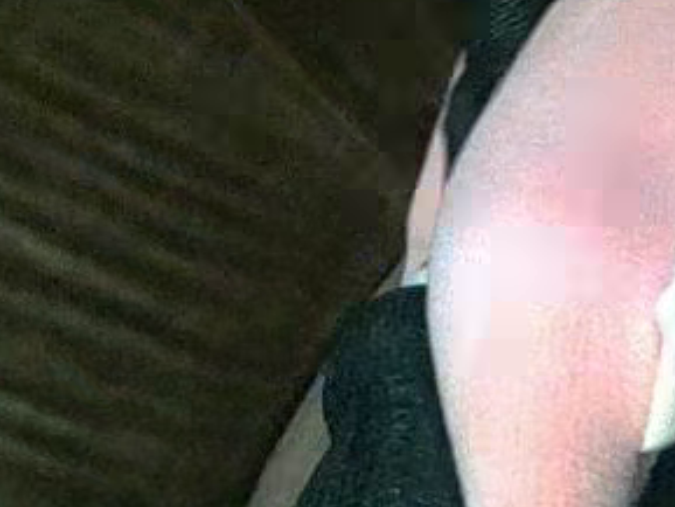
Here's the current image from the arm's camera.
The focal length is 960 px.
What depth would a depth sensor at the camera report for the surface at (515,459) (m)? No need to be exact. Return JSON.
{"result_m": 0.06}
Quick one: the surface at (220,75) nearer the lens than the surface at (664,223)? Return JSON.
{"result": false}
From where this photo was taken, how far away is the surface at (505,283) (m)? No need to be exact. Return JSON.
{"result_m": 0.07}
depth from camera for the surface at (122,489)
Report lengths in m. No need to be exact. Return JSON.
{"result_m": 0.63}
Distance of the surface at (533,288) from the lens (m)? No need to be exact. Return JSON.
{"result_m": 0.07}
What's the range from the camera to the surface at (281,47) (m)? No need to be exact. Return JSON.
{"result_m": 0.57}
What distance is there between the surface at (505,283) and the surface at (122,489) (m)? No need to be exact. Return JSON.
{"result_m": 0.60}
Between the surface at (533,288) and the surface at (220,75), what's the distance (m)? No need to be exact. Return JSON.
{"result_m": 0.53}
